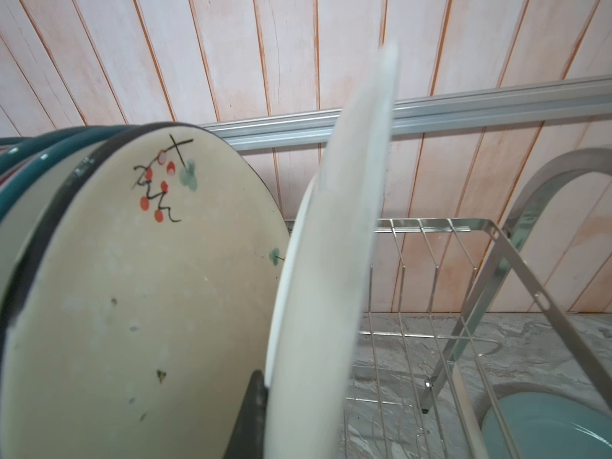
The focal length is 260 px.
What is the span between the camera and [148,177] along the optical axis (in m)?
0.095

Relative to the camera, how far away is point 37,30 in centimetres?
29.1

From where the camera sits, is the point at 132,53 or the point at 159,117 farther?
the point at 159,117

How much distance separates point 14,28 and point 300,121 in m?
0.377

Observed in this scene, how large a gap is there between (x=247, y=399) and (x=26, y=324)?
0.193ft

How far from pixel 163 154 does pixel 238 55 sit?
0.924ft

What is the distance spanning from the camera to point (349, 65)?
33.1 centimetres

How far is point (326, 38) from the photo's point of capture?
12.41 inches

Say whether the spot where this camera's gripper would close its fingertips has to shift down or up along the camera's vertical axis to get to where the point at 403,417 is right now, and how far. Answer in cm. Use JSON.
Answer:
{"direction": "down", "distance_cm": 22.2}

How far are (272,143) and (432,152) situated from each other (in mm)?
227

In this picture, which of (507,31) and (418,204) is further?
(418,204)

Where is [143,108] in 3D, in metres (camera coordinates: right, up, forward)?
(-0.235, 0.163, 0.348)

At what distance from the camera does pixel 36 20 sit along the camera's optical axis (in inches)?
11.23

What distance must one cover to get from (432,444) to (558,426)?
17.5cm

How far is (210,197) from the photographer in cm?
13.8

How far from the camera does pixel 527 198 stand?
200 mm

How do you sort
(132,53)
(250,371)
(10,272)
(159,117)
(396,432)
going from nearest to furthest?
(10,272)
(250,371)
(132,53)
(159,117)
(396,432)

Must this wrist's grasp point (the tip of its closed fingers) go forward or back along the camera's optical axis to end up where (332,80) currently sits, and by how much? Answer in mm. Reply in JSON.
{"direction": "forward", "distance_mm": 248}

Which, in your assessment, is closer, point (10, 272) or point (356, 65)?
point (10, 272)

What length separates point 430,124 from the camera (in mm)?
346

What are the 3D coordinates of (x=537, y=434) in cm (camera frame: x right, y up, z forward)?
(32.2, -26.9, 39.8)

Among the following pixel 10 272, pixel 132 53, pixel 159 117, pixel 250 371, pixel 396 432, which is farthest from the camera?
pixel 396 432

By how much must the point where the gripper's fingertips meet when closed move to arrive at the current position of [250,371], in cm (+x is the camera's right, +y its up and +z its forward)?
(-1.8, -2.0, 4.5)

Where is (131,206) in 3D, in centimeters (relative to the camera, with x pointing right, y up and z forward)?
(-6.4, 0.8, 8.7)

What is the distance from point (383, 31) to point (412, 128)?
109mm

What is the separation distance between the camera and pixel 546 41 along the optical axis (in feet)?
1.060

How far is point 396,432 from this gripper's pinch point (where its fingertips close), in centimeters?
41.5
